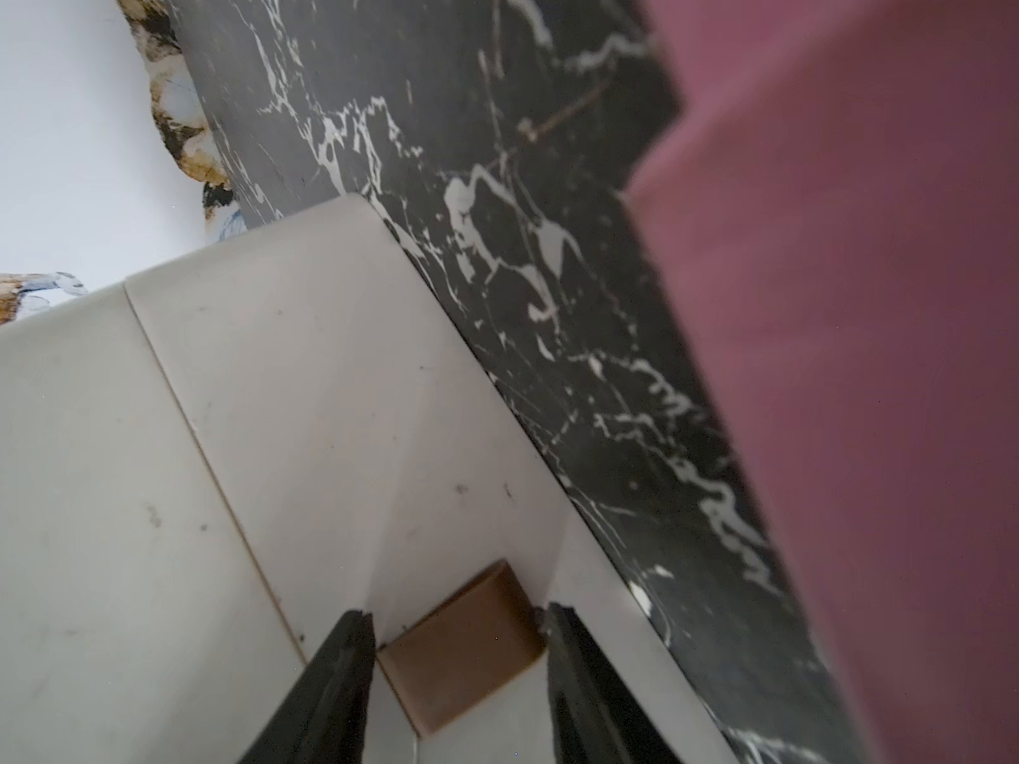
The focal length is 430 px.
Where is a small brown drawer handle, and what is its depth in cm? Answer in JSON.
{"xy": [461, 651], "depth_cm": 10.1}
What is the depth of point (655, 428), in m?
0.082
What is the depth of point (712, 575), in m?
0.087
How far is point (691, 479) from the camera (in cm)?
8.0
